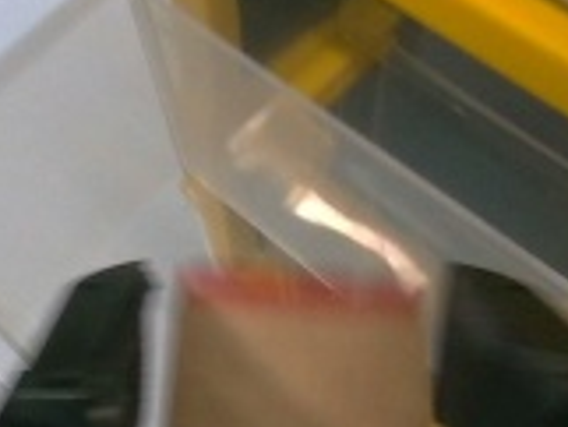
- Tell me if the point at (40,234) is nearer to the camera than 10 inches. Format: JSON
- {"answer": true}
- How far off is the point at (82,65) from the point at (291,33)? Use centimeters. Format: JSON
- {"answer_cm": 8.0}
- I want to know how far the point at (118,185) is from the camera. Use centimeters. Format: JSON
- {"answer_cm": 20.9}
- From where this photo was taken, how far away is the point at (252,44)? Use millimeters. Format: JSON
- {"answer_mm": 220}
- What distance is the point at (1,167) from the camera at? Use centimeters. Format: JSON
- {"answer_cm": 16.7}
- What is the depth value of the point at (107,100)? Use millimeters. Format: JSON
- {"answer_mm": 185}
